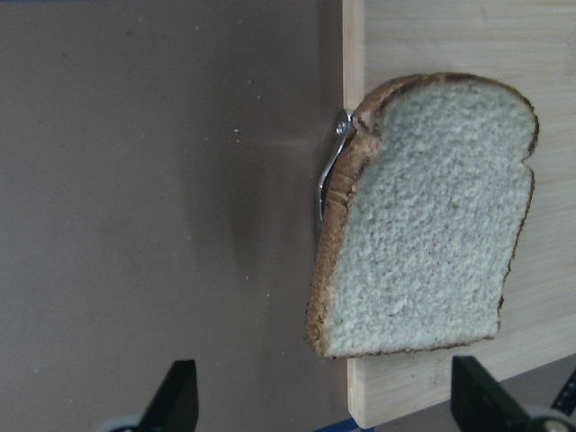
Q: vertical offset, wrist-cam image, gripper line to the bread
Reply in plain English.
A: Jog 0.067 m up.
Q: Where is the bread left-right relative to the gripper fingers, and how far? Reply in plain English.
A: Roughly 0.051 m to the right for the bread.
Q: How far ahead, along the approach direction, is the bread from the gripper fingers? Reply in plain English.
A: The bread: 0.036 m.
